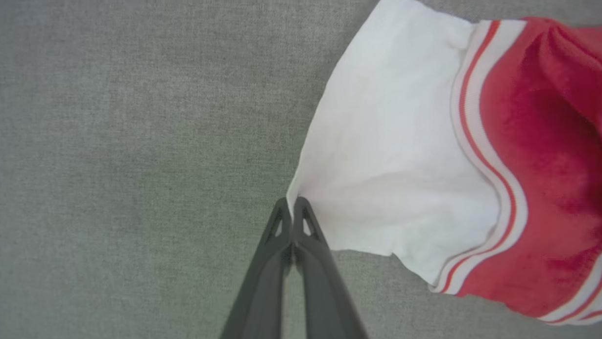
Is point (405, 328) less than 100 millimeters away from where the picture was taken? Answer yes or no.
No.
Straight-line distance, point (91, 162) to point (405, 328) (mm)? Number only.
234
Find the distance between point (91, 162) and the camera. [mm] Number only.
153
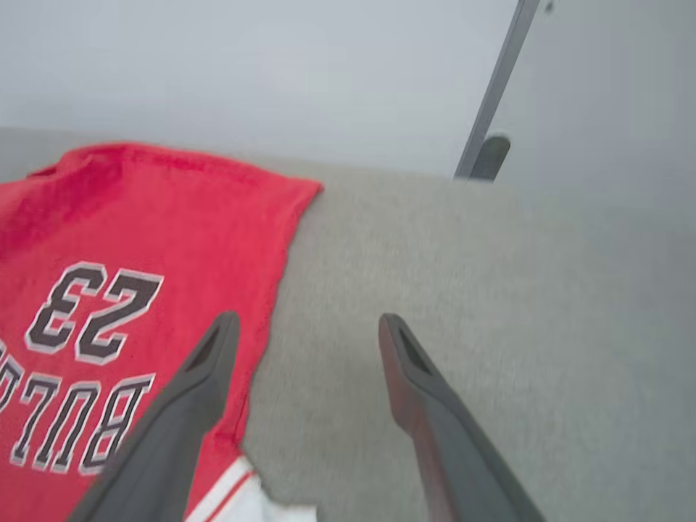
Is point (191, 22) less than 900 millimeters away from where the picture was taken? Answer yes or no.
Yes.
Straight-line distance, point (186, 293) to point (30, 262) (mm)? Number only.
150
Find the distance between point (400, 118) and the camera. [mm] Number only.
540
